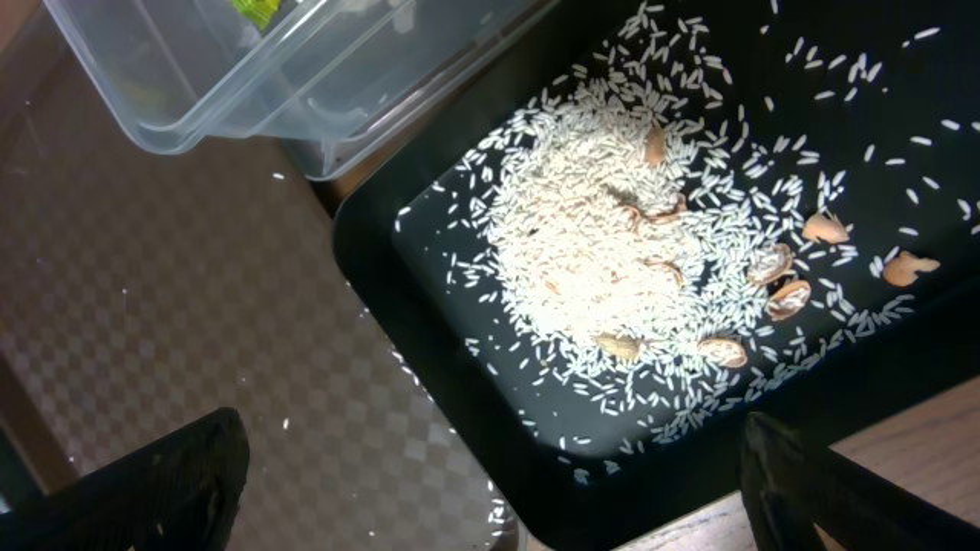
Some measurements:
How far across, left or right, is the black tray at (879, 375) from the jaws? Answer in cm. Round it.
Right: 15 centimetres
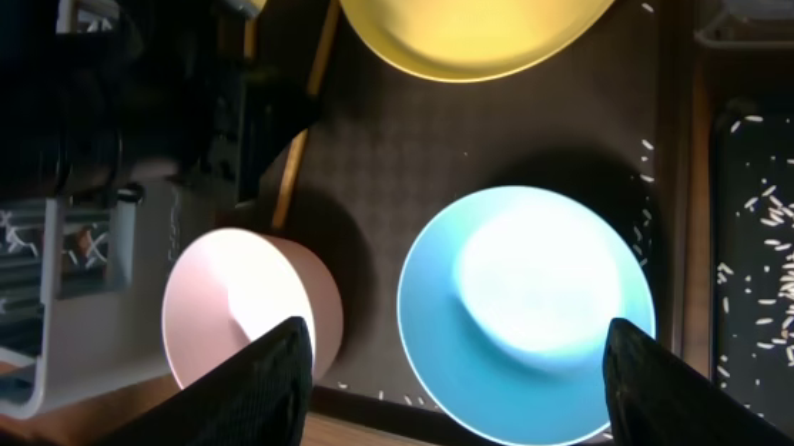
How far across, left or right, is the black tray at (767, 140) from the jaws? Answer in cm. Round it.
Right: 15 centimetres
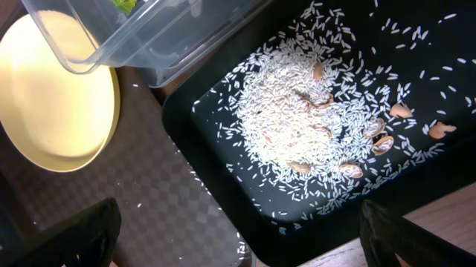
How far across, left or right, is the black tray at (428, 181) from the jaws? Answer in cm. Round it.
Right: 15 centimetres
